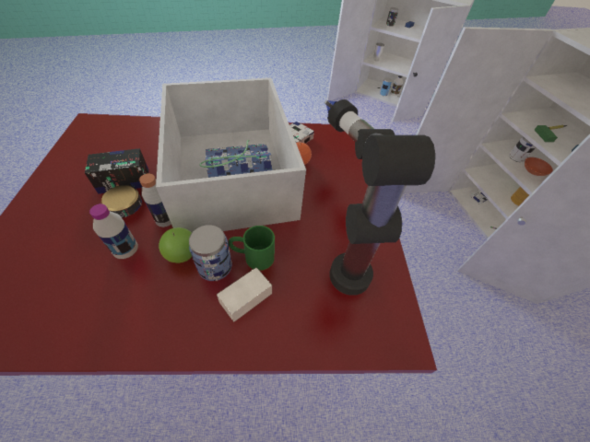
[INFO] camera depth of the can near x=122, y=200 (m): 0.730
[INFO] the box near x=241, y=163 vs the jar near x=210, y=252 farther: box
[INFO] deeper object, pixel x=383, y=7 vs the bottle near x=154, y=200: pixel x=383, y=7
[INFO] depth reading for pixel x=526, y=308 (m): 1.362
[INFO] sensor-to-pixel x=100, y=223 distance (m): 0.587
